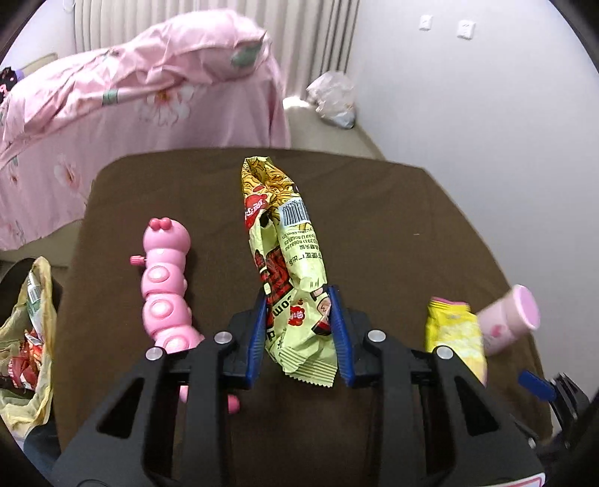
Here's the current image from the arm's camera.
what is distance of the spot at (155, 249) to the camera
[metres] Estimated at 0.141m.
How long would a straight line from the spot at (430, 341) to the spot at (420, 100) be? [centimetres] Roughly 117.0cm.
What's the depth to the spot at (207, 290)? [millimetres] It's 159mm away.
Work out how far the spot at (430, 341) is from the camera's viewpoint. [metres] 0.154m, roughly.
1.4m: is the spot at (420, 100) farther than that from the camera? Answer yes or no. no
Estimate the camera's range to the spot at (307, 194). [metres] It's about 0.255m away.
